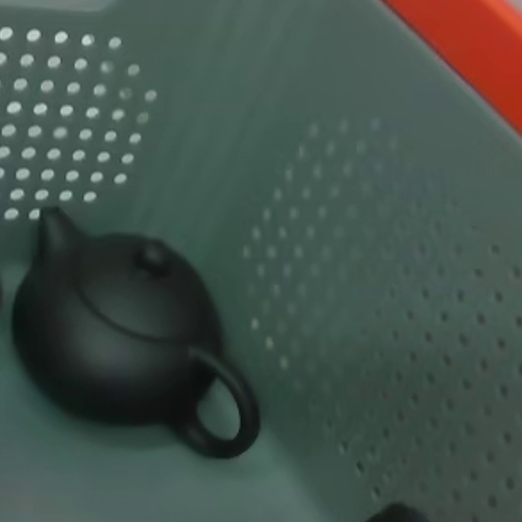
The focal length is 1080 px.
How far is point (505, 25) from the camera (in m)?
0.320
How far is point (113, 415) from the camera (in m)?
0.393
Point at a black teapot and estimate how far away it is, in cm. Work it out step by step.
Pixel: (116, 326)
Endpoints: (16, 296), (227, 361)
Apparent size = √((227 − 16)² + (361 − 296)²) = 221 px
Physical size ≈ 8.4 cm
Distance = focal length × physical size / apparent size = 1080 × 8.4 / 221 = 41.0 cm
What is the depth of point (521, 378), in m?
0.327
